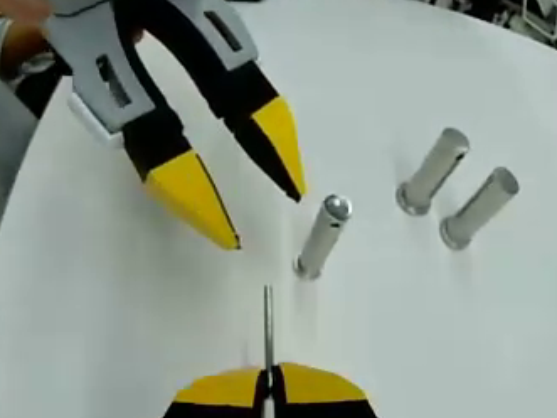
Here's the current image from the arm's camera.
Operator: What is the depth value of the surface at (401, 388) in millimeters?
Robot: Its depth is about 168 mm.
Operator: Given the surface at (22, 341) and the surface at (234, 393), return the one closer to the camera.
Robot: The surface at (234, 393), I think.
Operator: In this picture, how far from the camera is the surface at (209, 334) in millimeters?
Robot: That's 173 mm.
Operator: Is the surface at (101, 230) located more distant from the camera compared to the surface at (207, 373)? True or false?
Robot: True.
